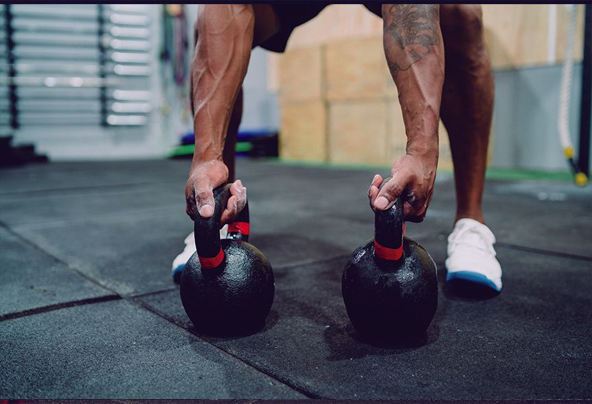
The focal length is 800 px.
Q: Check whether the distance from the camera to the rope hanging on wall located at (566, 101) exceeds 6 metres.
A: no
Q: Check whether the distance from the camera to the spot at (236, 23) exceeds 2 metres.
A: no
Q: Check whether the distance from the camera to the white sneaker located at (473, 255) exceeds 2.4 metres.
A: no
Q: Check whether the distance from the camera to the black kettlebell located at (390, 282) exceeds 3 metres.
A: no
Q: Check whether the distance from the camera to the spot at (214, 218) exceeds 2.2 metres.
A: no
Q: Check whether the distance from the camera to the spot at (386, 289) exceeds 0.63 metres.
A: yes
